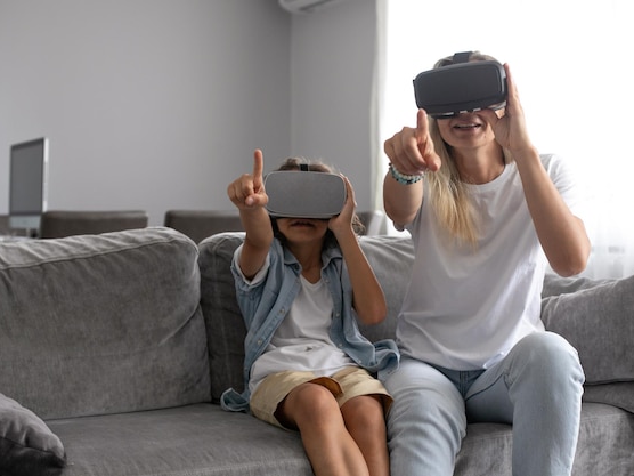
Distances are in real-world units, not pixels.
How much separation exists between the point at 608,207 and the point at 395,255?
204 cm

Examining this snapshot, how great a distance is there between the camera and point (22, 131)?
5.26 metres

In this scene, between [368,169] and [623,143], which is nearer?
[623,143]

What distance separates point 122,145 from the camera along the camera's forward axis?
18.5 ft

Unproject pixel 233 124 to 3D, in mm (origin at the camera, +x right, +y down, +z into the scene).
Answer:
(-590, -795, 6095)

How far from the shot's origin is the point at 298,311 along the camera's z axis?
69.9 inches

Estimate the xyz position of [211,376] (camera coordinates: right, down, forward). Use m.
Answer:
(-0.23, 0.30, 1.89)

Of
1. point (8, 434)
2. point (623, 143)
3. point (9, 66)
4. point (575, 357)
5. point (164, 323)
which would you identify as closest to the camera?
point (8, 434)

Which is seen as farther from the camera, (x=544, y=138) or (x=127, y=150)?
(x=127, y=150)

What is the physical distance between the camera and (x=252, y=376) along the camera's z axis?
1.70 metres

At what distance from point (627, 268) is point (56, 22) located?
12.2 ft

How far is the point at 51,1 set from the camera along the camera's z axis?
17.7 feet

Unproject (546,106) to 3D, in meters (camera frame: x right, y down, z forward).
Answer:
(1.09, -0.62, 4.12)

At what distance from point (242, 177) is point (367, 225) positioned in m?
2.00

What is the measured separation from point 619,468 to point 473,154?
68cm

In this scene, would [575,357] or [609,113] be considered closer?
[575,357]

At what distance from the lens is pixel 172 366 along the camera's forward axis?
5.91 ft

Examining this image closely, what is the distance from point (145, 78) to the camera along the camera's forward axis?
572cm

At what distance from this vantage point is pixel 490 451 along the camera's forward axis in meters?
1.54

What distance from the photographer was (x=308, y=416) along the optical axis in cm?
146

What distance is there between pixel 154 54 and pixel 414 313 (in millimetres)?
4448

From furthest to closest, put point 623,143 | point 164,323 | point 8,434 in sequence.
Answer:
1. point 623,143
2. point 164,323
3. point 8,434

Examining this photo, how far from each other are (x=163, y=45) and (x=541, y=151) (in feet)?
9.20
